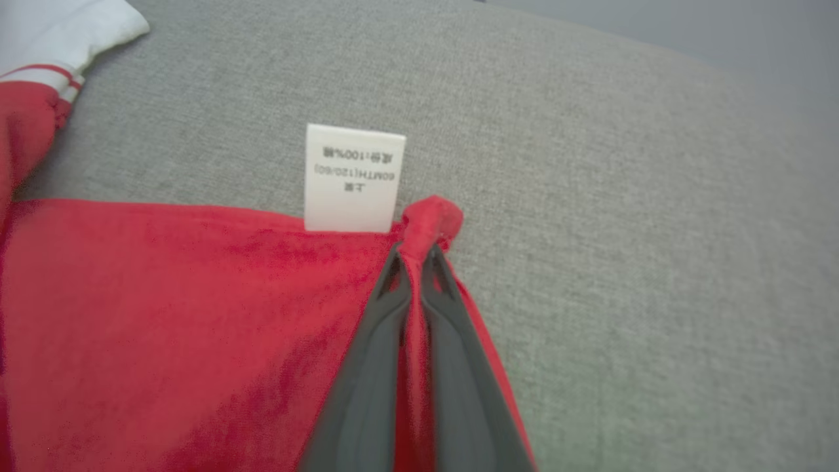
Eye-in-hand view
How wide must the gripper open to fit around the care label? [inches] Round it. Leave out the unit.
1
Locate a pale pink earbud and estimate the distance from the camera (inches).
Not in view.
